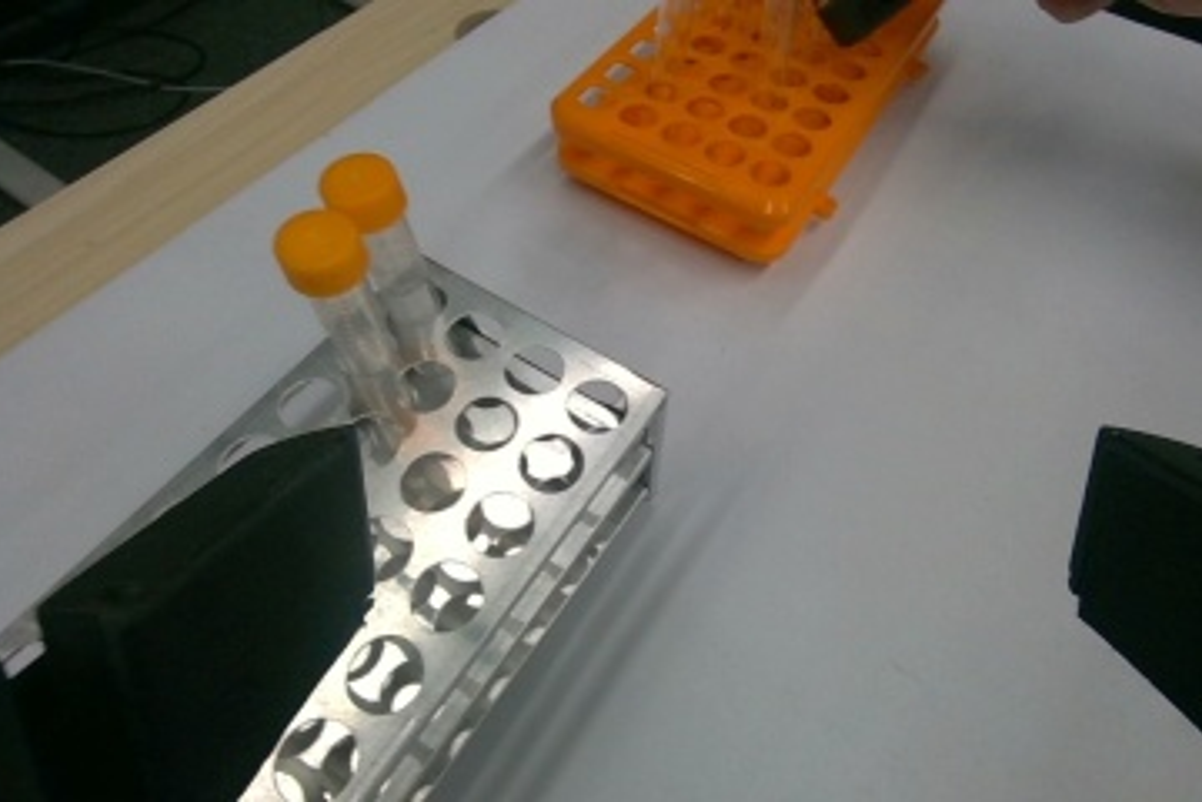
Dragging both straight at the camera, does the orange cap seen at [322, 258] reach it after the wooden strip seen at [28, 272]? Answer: No.
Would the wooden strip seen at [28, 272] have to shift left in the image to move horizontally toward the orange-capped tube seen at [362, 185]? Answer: No.
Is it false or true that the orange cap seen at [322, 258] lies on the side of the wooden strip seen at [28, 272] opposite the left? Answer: True.
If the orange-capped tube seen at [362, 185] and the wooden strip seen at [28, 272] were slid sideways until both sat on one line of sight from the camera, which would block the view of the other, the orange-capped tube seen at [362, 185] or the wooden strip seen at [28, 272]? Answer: The orange-capped tube.
